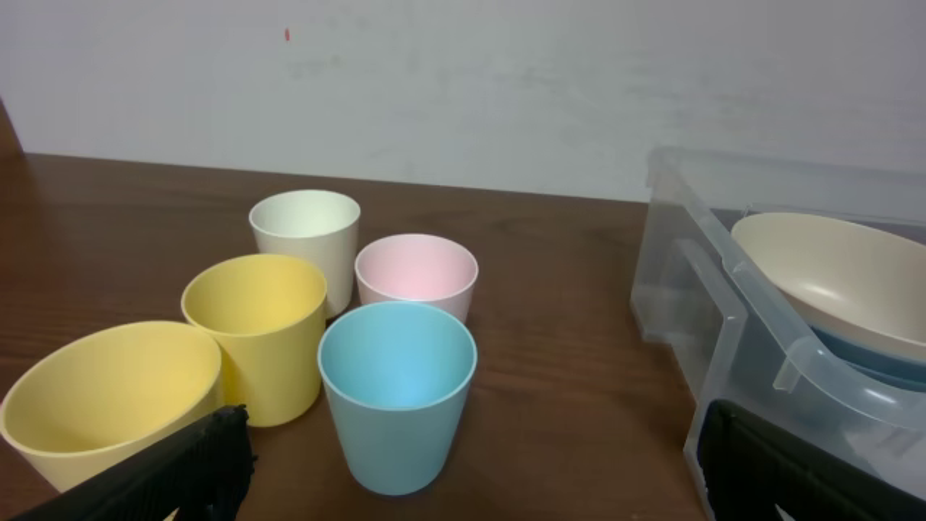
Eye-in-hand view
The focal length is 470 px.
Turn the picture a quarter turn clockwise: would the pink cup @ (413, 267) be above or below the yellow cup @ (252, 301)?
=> below
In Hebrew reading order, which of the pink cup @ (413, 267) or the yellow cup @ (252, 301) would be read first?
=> the pink cup
